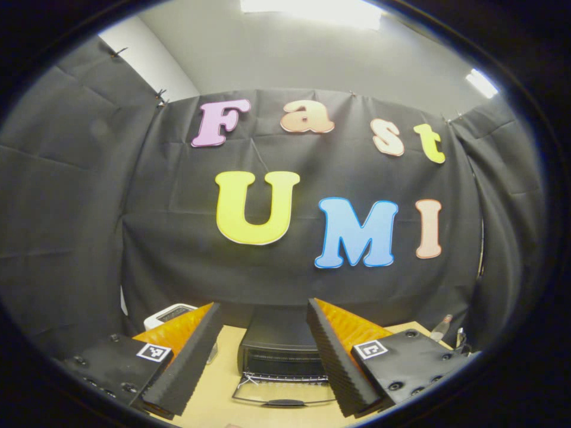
Work out how far the electric oven at 280,350 is from point 259,95. Report lengths in cm. Number only. 121
Estimate how far from the lens the electric oven at 280,350 is. Report lengths in cm. Number only. 34
Report the depth value at point 259,95. Report lengths in cm. Number only. 84
From point 263,137, how far is point 125,161, in cm? Number only. 74
What is the direct line distance between point 329,130 and point 168,339, in cm? Number only. 92
